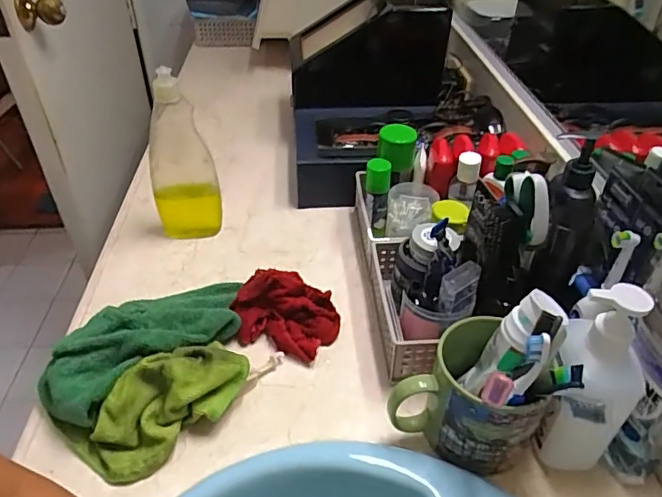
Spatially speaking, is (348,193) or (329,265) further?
(348,193)

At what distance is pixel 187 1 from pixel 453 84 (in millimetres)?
909

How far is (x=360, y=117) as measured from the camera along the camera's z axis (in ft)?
3.019

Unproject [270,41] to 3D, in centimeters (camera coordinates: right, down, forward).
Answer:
(-15.0, -51.1, 126.9)

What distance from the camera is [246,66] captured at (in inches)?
56.13

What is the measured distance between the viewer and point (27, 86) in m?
1.005

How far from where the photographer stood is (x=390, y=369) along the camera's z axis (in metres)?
0.553

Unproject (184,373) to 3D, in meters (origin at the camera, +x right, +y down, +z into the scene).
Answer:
(-0.141, 0.120, 0.496)

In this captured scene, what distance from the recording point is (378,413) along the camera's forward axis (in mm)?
535

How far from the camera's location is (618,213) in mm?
489

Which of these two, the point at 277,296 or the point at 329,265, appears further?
the point at 329,265

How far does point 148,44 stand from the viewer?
5.510 ft

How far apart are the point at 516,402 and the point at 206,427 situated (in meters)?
0.299

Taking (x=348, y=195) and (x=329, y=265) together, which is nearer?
(x=329, y=265)

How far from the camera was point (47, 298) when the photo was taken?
2054mm

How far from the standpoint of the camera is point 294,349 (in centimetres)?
57.8

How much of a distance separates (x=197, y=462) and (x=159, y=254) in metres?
0.339

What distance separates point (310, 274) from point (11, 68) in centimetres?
75.6

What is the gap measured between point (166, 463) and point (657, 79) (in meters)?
1.272

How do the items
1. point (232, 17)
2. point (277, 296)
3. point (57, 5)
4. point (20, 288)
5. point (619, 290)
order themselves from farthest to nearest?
point (20, 288) → point (232, 17) → point (57, 5) → point (277, 296) → point (619, 290)

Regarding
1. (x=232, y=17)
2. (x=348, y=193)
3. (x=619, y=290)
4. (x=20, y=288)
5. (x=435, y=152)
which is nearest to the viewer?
(x=619, y=290)

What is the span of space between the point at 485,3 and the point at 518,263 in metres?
0.883

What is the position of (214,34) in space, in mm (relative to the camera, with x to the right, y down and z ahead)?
(-342, -629, 1513)
